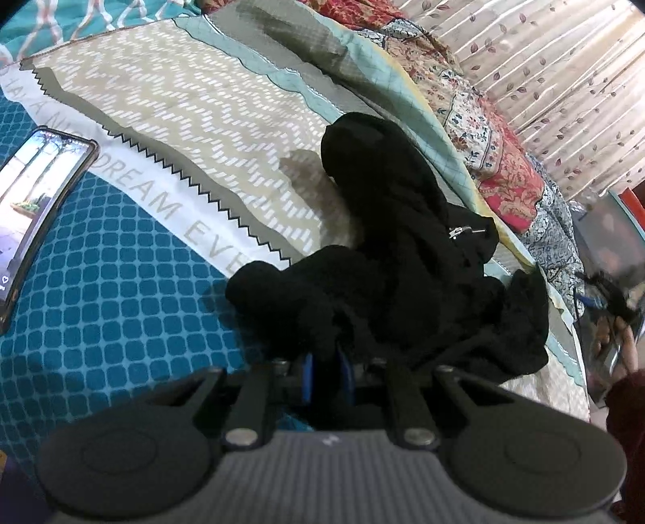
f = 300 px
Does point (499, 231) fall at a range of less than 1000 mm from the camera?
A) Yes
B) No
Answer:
A
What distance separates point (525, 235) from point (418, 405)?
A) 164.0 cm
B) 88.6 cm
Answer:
B
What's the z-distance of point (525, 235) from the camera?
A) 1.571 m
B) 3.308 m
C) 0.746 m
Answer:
C
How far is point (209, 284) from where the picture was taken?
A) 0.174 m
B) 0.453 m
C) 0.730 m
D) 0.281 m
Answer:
A
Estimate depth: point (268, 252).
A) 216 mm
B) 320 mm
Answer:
A
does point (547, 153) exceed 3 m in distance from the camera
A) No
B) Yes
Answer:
A
